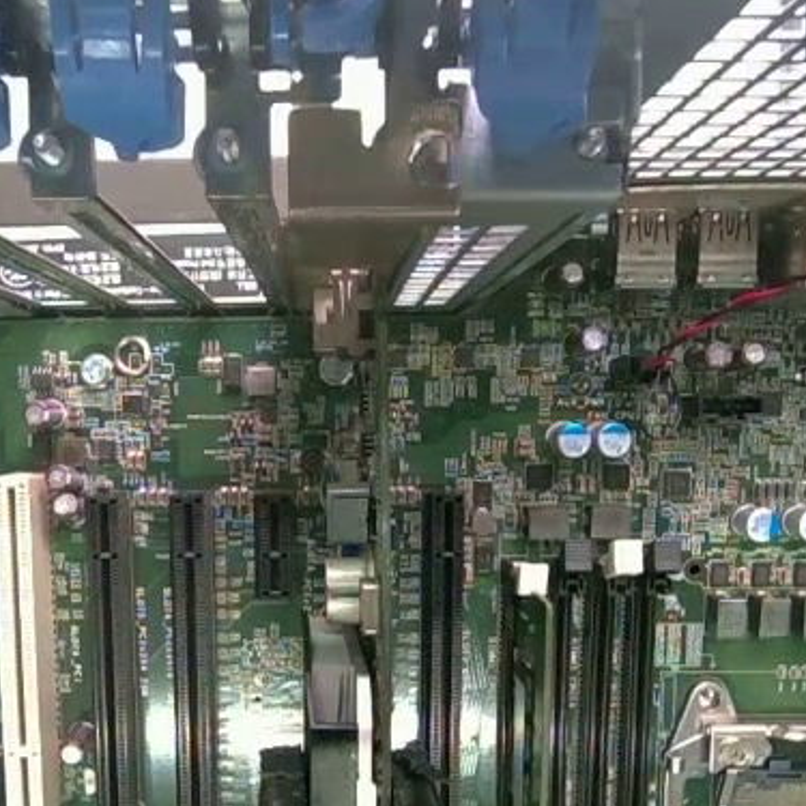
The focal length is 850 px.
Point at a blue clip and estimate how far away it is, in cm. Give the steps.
Pixel: (125, 72)
Edges: (57, 74), (173, 65)
Apparent span = √((173 - 57)² + (74 - 65)²) = 116 px
True span ≈ 1.1 cm
Distance from the camera = focal length · true span / apparent span = 850 · 1.1 / 116 = 8.1 cm
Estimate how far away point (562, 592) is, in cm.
20.1
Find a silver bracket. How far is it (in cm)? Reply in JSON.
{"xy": [351, 188], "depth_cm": 9.7}
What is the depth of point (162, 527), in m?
0.21
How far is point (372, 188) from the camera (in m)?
0.10
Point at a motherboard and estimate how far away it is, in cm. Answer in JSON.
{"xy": [203, 413], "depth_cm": 20.7}
